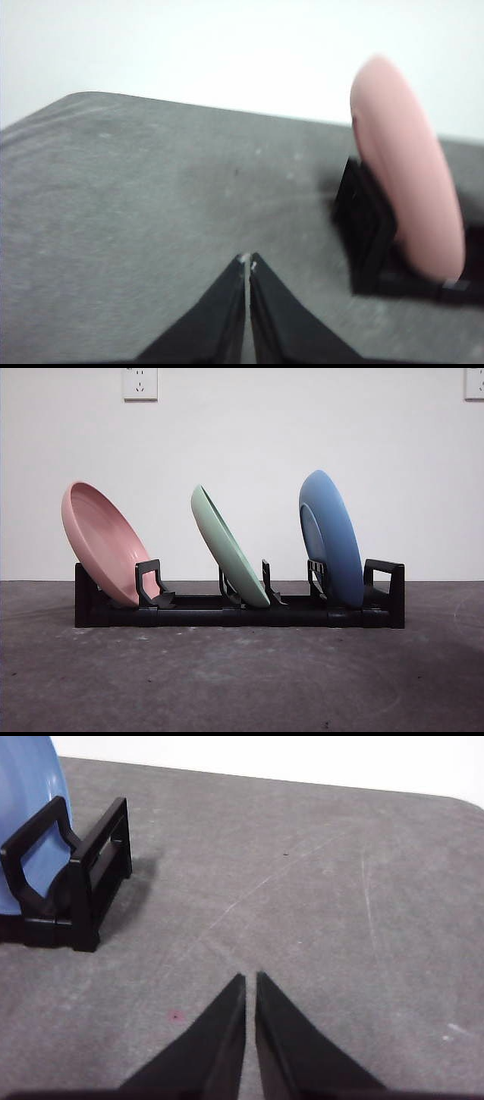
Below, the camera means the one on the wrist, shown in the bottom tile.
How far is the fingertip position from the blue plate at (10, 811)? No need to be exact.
Roughly 30 centimeters
